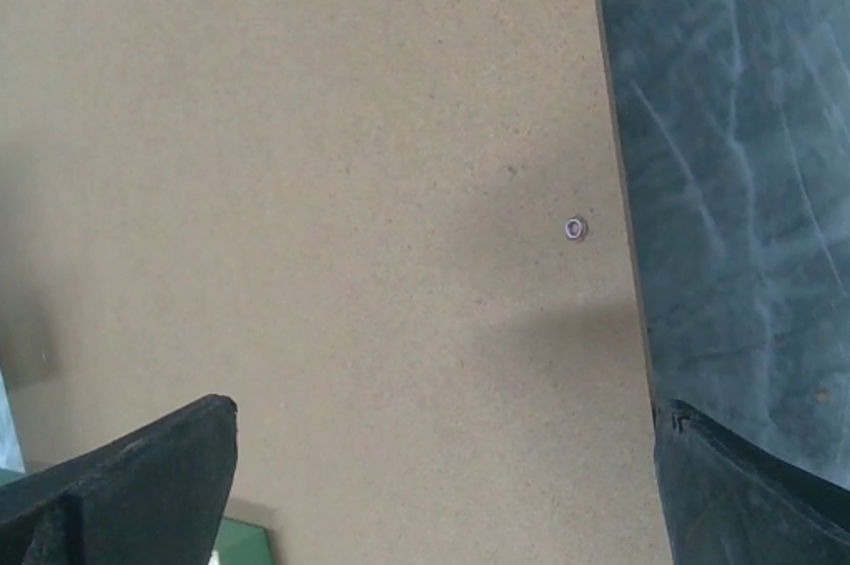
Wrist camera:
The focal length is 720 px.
side-to-side offset of the brown backing board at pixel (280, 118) from fingertips
Answer:
left by 5.2 cm
How far ahead of your fingertips is the brown backing board, counting only the way the gripper faces?
Answer:
about 11.0 cm
